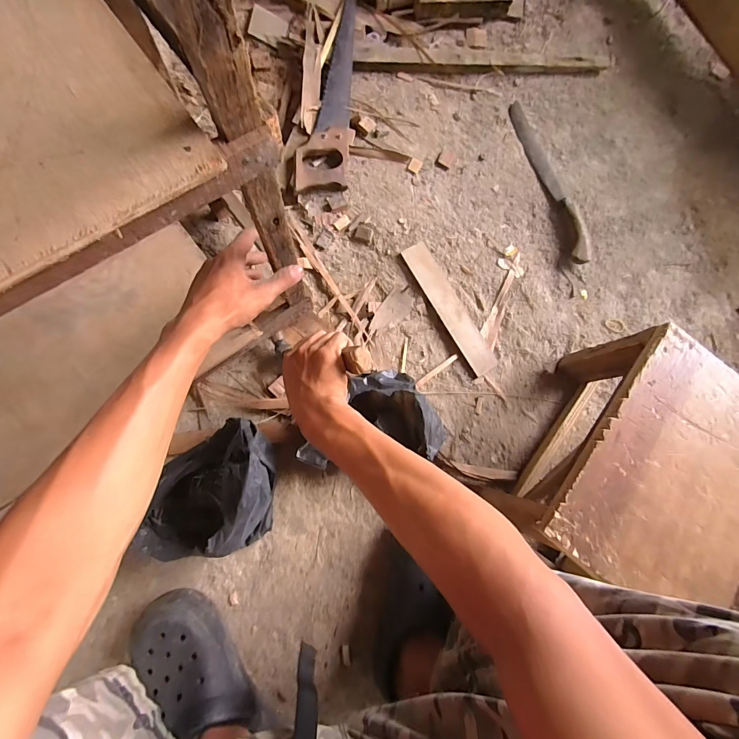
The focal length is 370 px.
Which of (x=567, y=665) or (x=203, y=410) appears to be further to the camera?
(x=203, y=410)

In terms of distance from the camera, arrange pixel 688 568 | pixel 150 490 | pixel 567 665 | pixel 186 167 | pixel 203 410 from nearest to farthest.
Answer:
pixel 567 665 → pixel 186 167 → pixel 150 490 → pixel 688 568 → pixel 203 410

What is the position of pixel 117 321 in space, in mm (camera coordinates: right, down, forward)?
(-344, -66, 500)

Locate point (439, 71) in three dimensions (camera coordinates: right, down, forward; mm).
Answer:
(140, -598, 735)

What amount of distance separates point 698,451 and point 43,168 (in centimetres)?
67.8

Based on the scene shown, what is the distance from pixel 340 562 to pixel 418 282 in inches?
19.05

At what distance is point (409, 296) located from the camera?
663 millimetres

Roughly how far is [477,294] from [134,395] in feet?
1.90

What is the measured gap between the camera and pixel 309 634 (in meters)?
0.54

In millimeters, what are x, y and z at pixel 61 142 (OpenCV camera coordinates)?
(-196, -144, 233)

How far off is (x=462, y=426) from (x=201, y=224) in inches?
22.39

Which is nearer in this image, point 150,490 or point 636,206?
point 150,490

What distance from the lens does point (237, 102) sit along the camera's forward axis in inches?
9.09

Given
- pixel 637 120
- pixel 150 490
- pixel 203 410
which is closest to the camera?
pixel 150 490

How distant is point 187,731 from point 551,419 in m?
0.67

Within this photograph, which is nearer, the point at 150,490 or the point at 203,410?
the point at 150,490

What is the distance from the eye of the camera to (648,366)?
1.512 ft

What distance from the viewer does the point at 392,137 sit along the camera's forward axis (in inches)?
27.62

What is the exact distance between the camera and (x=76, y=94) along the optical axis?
0.24m

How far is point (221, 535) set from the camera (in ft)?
1.50

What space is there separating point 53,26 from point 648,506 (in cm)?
69.0

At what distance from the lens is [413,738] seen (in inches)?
13.29

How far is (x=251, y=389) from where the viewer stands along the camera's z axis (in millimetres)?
588
